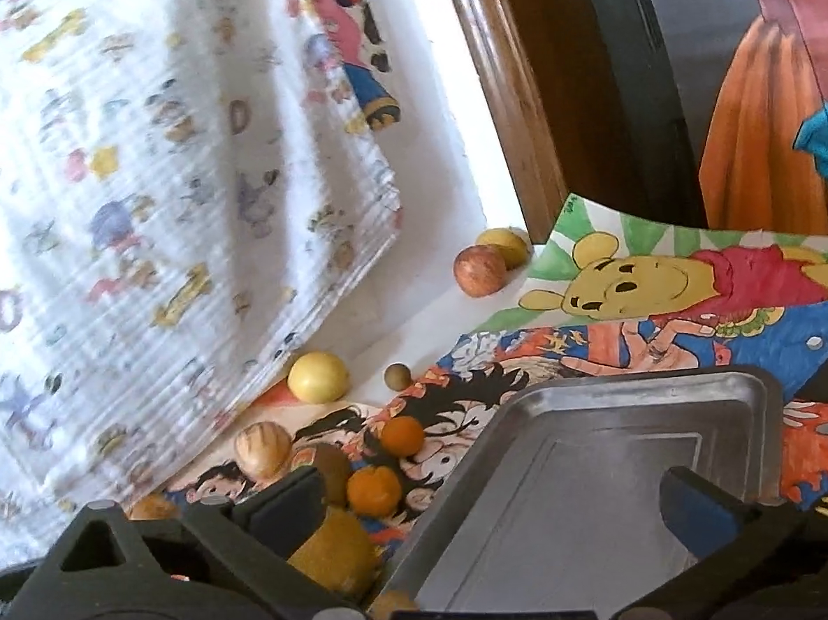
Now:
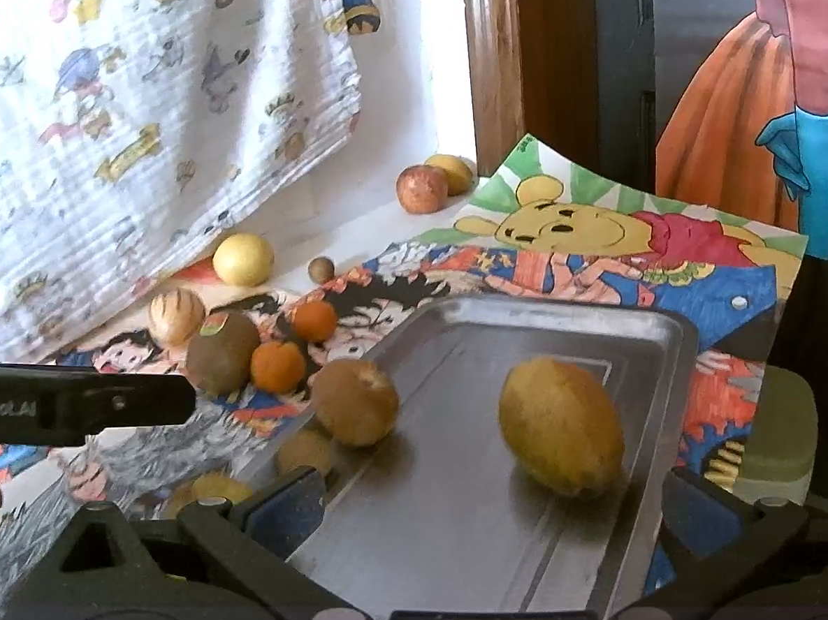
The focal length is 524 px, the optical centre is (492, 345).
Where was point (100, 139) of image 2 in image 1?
[149, 288]
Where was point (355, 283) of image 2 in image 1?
[434, 385]
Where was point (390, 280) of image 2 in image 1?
[467, 376]
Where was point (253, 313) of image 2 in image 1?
[339, 431]
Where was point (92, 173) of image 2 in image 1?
[149, 322]
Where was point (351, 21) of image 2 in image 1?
[371, 118]
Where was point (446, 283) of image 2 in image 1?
[523, 372]
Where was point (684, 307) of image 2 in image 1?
[761, 358]
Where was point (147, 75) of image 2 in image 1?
[181, 217]
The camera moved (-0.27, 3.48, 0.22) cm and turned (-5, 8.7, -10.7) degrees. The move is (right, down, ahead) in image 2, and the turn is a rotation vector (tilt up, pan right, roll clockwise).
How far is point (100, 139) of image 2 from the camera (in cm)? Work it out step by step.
Same point in image 1: (149, 288)
Lens distortion: too large to triangulate
Depth by eye ≈ 32.4 cm
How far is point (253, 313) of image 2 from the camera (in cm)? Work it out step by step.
Same point in image 1: (339, 431)
Lens distortion: too large to triangulate
Depth by eye ≈ 43.2 cm
